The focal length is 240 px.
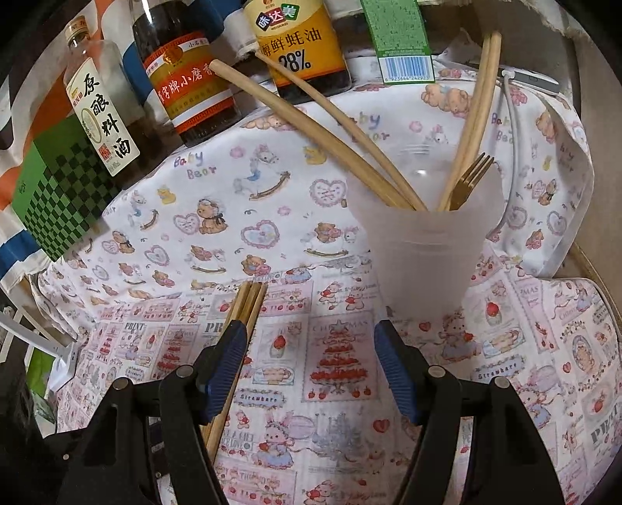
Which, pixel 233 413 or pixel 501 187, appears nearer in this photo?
pixel 501 187

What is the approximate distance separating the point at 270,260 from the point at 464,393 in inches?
8.28

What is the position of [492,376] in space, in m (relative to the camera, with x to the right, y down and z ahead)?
(0.124, 0.078, 0.114)

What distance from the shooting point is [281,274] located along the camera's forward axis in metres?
0.247

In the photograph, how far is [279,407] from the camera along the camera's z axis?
150mm

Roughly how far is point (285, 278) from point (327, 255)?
4.8 centimetres

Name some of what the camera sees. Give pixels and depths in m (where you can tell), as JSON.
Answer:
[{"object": "green checkered box", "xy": [66, 187]}, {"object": "gold fork", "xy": [470, 175], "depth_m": 0.119}, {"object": "frosted cup", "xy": [424, 249], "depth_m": 0.107}]

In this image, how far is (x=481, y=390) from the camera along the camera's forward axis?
0.199 ft

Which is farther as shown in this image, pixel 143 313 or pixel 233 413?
pixel 143 313

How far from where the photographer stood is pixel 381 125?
14.3 centimetres

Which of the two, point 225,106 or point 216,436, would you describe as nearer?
point 216,436

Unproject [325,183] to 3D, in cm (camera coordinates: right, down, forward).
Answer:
(1.2, -6.2, 18.2)

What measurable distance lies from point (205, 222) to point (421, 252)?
0.602ft

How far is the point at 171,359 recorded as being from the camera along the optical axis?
20.7 centimetres

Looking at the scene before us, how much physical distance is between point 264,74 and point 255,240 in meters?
0.191

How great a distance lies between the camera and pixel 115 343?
0.820ft

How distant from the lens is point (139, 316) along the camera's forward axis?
0.901 feet

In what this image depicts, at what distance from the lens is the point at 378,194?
0.449ft
